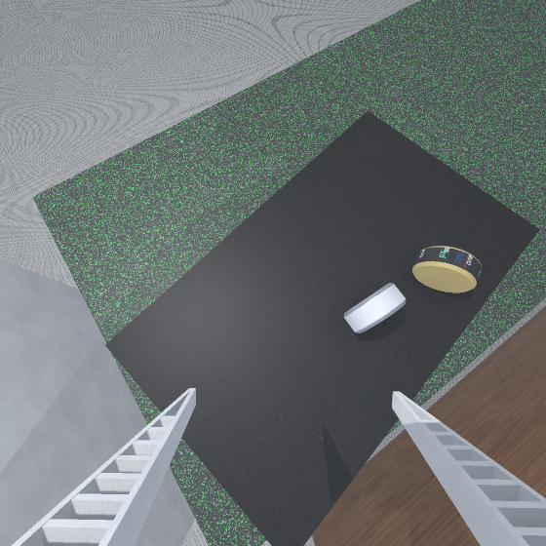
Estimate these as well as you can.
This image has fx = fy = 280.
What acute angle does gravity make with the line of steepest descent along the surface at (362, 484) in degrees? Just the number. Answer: 0
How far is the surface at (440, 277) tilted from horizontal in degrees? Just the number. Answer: 90
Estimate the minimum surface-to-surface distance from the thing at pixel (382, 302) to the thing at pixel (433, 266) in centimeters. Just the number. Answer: 5.1
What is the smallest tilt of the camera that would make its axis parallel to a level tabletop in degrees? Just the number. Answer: 72
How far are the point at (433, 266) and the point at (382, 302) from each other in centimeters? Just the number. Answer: 10.4
